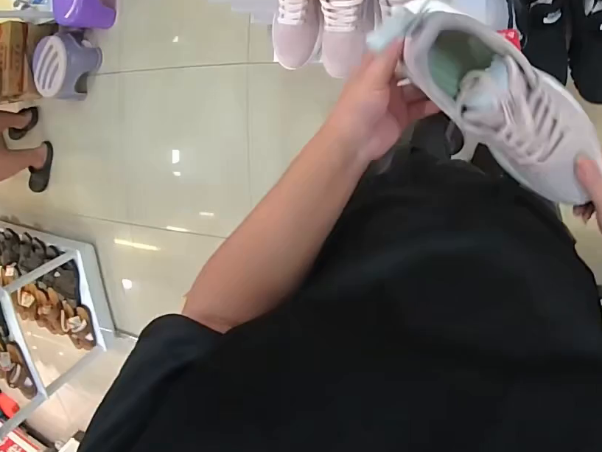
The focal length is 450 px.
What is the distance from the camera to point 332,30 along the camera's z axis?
69.2cm

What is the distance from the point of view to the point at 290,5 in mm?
686

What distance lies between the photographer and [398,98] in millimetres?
404

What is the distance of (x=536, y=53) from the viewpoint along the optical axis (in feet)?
1.862

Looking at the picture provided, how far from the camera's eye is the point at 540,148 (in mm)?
328

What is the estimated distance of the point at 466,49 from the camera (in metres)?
0.342

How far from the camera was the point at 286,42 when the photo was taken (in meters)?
0.746
